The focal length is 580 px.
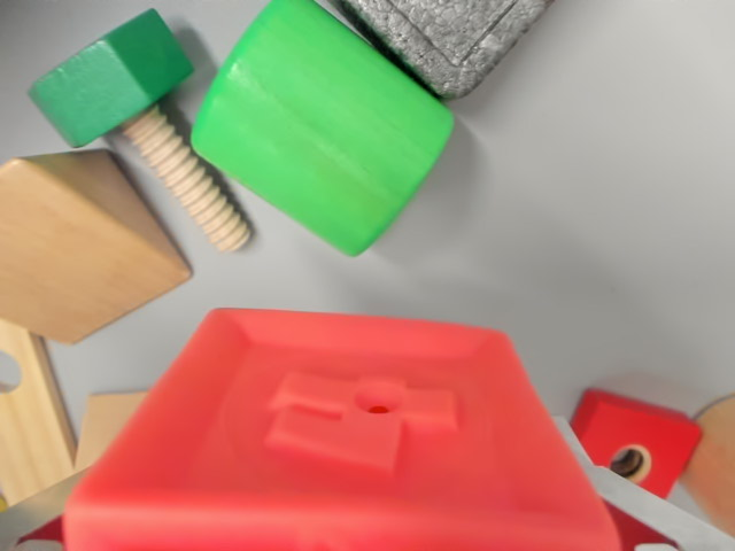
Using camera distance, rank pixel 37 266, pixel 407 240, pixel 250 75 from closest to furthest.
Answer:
pixel 250 75 < pixel 37 266 < pixel 407 240

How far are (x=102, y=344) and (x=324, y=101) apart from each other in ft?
0.35

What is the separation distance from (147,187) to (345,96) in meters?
0.07

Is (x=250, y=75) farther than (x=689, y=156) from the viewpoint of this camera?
No

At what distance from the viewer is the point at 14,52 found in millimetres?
146

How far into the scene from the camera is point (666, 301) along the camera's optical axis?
0.572 ft

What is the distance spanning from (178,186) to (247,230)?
0.02m

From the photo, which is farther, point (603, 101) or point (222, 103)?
point (603, 101)

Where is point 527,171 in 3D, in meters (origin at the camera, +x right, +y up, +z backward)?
(0.042, 0.029, -0.161)

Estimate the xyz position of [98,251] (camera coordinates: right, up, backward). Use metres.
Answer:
(-0.069, 0.006, -0.146)

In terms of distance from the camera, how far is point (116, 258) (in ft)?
0.49

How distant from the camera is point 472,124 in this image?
0.515 ft

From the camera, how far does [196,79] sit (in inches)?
5.95

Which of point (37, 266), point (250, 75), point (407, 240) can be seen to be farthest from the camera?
point (407, 240)

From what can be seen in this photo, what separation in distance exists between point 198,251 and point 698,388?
6.23 inches

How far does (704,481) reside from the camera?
17.3 centimetres

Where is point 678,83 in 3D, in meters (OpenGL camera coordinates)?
(0.080, 0.051, -0.155)

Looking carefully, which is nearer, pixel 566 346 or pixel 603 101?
pixel 603 101

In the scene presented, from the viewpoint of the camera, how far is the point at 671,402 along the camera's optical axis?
0.605 ft

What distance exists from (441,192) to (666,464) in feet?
0.36

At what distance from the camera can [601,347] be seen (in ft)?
0.58

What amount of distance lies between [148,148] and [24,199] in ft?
0.10

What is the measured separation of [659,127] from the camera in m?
0.16
